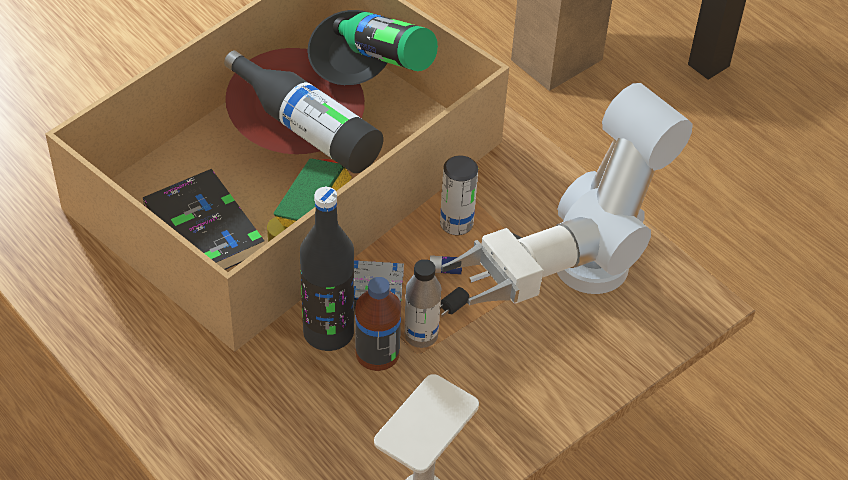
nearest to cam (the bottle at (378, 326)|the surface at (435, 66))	bottle at (378, 326)
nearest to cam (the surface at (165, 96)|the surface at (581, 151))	surface at (165, 96)
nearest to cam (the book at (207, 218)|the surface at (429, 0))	book at (207, 218)
